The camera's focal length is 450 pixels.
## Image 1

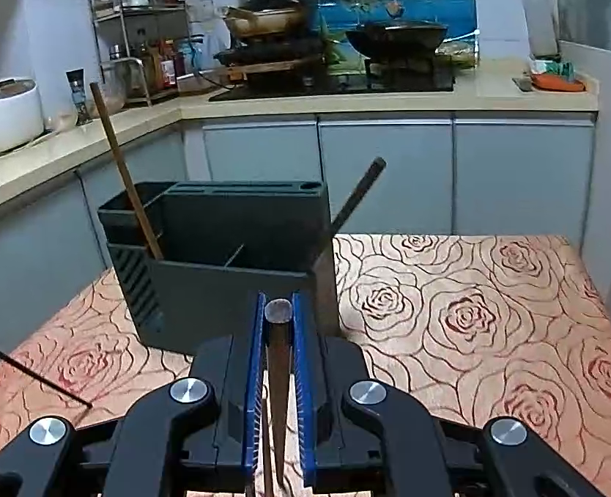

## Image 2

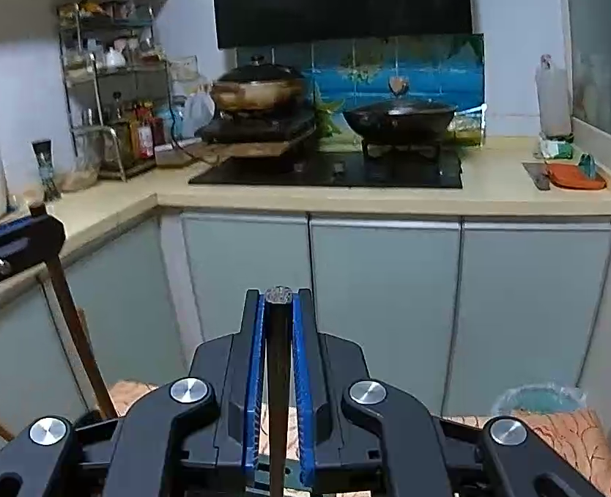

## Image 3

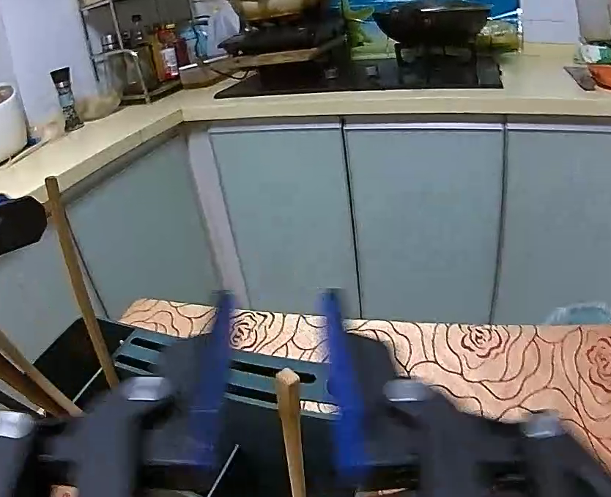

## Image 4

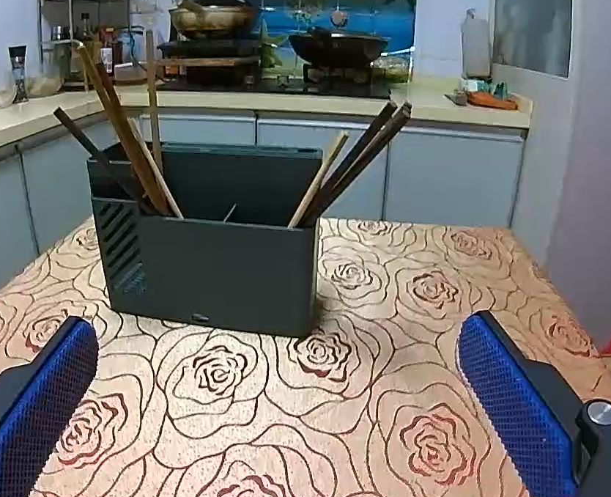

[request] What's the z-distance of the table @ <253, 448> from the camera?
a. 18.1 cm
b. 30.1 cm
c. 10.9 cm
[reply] b
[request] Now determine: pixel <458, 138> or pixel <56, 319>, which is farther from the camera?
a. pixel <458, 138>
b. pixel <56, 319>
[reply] a
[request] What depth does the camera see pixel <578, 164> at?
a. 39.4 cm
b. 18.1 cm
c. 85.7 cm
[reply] c
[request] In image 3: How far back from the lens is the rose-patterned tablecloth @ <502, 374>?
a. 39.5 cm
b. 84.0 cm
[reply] a
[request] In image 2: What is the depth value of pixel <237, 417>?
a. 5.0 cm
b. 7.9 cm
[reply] b
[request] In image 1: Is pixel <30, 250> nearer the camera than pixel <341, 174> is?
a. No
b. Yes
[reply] b
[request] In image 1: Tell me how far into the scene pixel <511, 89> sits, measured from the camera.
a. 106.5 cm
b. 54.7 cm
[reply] a
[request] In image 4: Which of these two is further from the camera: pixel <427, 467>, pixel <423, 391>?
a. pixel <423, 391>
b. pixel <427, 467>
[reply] a
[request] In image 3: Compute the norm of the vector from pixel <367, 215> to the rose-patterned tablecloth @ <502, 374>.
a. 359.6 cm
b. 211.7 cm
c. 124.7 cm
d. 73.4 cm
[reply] d
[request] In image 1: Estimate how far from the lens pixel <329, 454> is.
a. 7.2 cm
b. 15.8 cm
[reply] a
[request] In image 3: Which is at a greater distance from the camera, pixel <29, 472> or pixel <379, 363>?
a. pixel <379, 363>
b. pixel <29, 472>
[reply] a
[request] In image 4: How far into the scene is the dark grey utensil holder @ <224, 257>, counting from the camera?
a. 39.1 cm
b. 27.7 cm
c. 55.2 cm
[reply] a
